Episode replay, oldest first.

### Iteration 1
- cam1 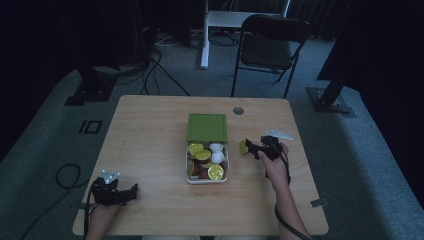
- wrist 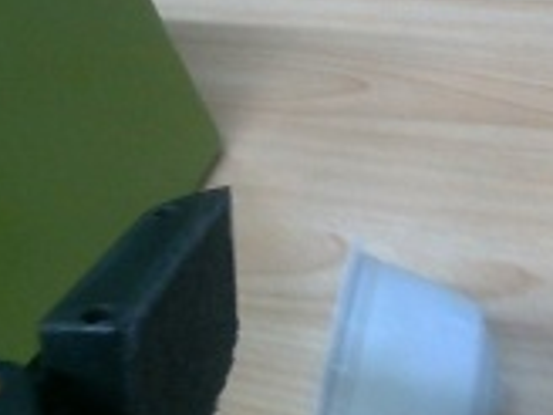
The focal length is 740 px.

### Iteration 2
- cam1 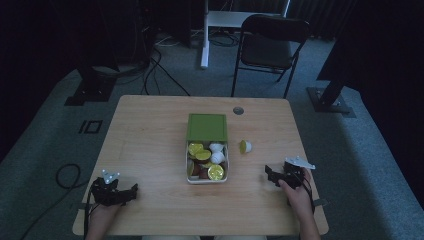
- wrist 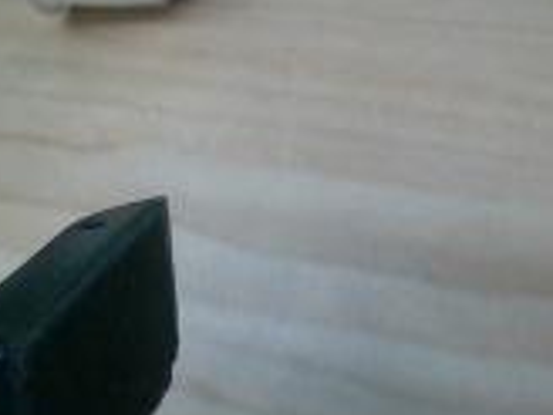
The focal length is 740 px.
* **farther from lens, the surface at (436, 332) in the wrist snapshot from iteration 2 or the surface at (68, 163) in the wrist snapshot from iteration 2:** the surface at (68, 163) in the wrist snapshot from iteration 2
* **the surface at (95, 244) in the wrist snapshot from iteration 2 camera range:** 82 mm
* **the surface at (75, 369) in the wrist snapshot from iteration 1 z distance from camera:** 71 mm
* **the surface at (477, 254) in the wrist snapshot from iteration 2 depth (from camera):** 127 mm
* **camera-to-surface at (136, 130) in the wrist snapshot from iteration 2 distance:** 165 mm
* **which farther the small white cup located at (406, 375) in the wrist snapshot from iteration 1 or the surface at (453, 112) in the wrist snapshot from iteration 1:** the surface at (453, 112) in the wrist snapshot from iteration 1
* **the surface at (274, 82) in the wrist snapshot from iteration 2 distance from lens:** 164 mm
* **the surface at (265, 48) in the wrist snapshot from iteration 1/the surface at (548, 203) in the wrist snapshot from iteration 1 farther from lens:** the surface at (265, 48) in the wrist snapshot from iteration 1
